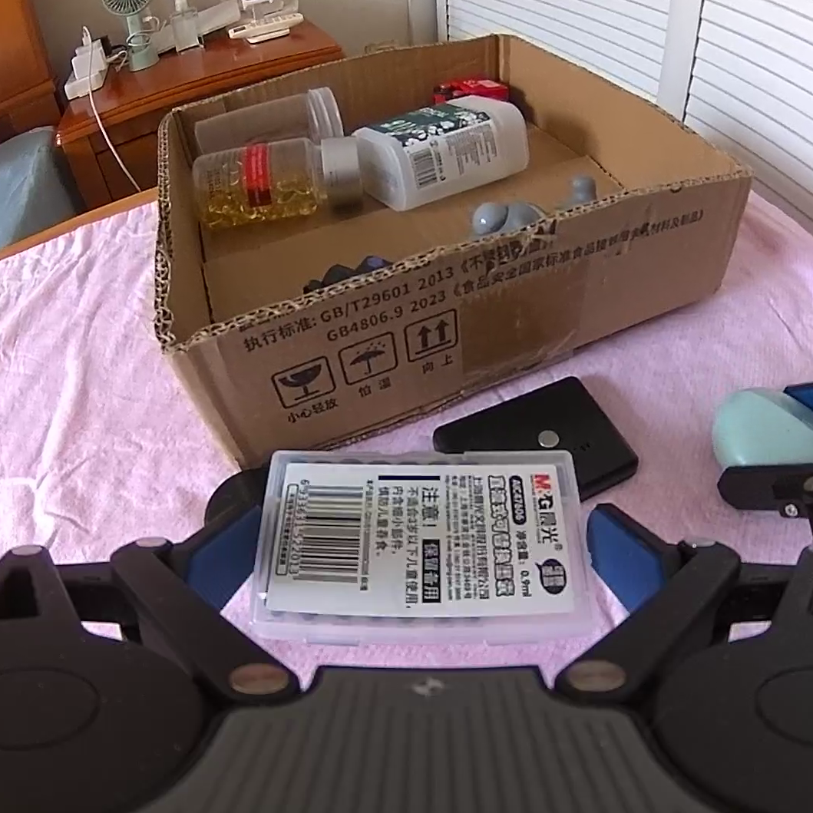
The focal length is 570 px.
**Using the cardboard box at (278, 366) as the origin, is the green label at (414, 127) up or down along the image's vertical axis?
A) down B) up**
B

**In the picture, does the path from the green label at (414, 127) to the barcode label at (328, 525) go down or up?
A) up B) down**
B

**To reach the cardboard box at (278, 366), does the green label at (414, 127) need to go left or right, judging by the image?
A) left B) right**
A

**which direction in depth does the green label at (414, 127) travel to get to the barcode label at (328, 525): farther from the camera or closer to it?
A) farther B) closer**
B

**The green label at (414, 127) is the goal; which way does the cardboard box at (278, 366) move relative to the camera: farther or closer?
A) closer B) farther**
B

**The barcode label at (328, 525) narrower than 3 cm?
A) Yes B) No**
A

